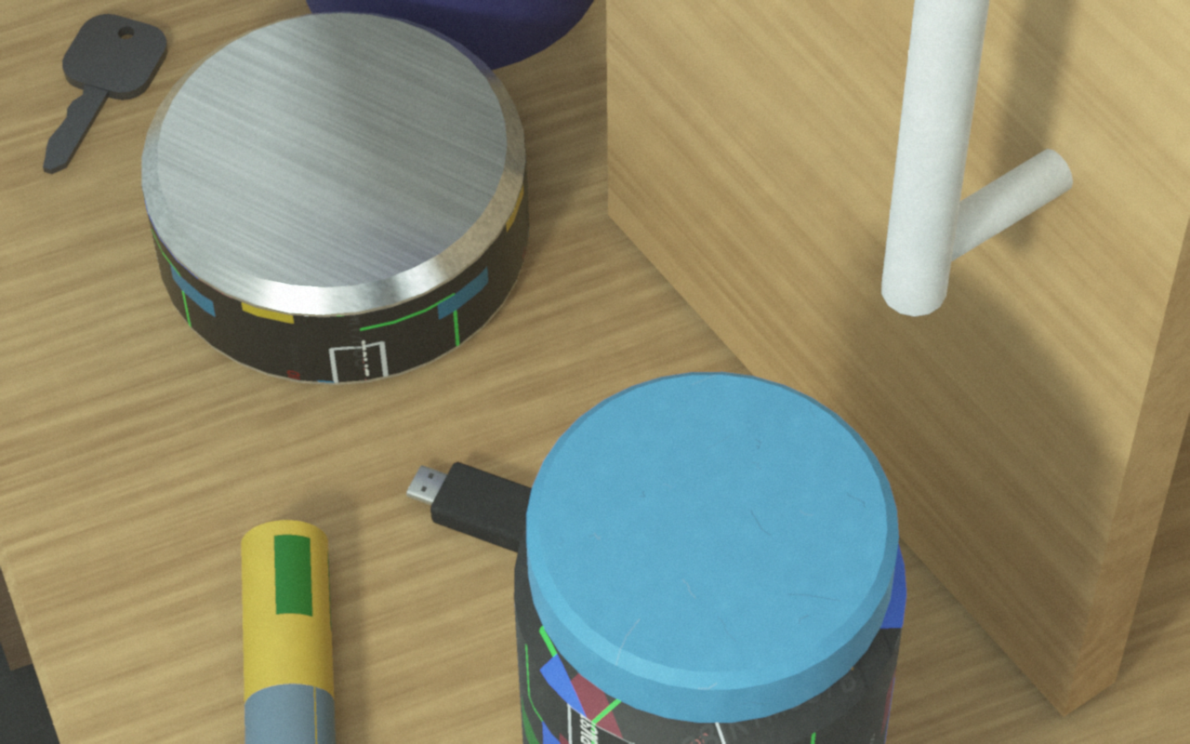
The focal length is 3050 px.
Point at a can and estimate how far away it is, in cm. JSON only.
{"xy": [337, 196], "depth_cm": 66.3}
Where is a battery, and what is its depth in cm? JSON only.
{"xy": [287, 635], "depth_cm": 62.0}
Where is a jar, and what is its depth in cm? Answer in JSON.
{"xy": [708, 573], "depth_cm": 48.4}
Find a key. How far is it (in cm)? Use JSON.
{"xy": [103, 76], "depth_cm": 72.4}
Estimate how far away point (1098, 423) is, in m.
0.547
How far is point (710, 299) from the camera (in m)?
0.673
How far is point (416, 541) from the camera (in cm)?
65.4
